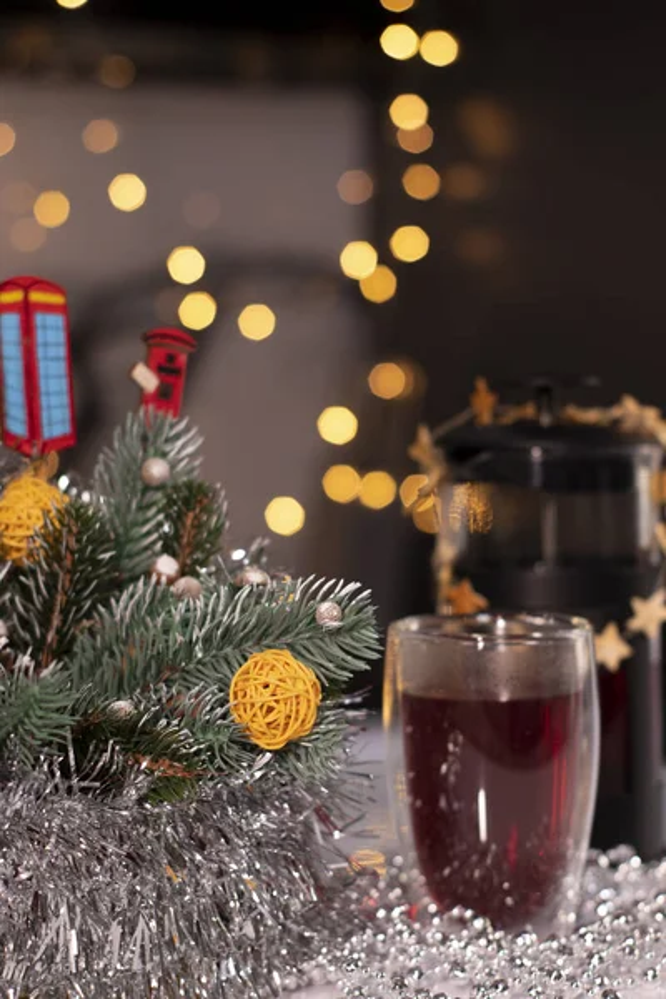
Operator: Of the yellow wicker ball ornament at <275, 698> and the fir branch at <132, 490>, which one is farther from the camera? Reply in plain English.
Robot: That would be the fir branch.
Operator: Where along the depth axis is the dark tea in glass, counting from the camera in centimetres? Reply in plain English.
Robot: The depth is 84.1 centimetres.
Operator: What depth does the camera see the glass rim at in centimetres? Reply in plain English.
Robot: The glass rim sits about 87.9 centimetres away.
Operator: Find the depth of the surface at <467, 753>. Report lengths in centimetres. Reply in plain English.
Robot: Looks like 84.4 centimetres.
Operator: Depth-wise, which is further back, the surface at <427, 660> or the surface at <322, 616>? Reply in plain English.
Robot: The more distant is the surface at <427, 660>.
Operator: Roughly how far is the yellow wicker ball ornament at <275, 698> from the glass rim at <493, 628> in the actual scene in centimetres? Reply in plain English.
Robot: Somewhere around 18.8 centimetres.
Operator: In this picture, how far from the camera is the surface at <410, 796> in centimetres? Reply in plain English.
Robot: The depth is 86.9 centimetres.
